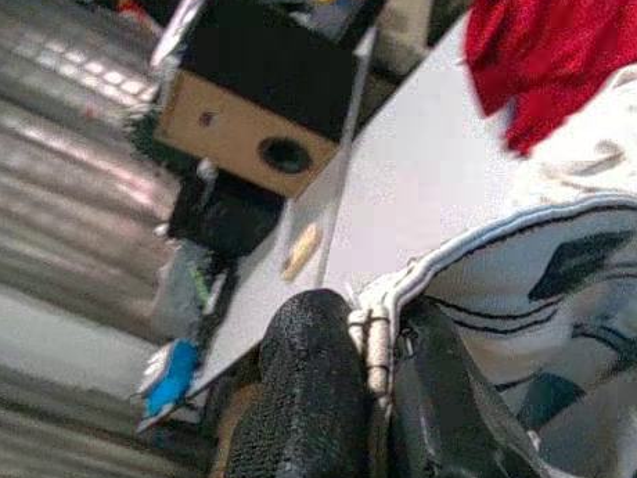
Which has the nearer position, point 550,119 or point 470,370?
point 470,370

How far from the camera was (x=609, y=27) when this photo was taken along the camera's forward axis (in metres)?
0.439

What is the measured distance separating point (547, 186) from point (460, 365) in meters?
0.373

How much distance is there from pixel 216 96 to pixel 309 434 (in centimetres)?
104.4

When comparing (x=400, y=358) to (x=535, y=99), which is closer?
(x=400, y=358)

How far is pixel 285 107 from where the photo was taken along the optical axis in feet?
3.450

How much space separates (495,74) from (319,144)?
2.004 ft

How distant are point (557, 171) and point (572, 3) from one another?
15.8 centimetres

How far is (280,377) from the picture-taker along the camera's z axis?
69mm

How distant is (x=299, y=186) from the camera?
124.8cm

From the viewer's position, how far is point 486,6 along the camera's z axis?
537 millimetres

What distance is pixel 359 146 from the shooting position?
106.3 centimetres

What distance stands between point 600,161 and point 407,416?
0.360m

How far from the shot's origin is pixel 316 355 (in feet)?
0.233

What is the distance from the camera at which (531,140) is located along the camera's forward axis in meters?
0.523

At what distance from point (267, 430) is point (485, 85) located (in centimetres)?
52.0

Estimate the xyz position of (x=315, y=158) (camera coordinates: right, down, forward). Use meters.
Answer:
(-0.008, -0.159, 1.150)

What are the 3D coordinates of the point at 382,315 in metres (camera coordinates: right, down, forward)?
(0.009, 0.011, 0.082)

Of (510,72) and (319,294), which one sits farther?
(510,72)

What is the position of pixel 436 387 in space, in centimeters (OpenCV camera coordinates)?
(1.4, 1.7, 6.4)

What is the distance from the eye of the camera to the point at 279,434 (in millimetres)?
61
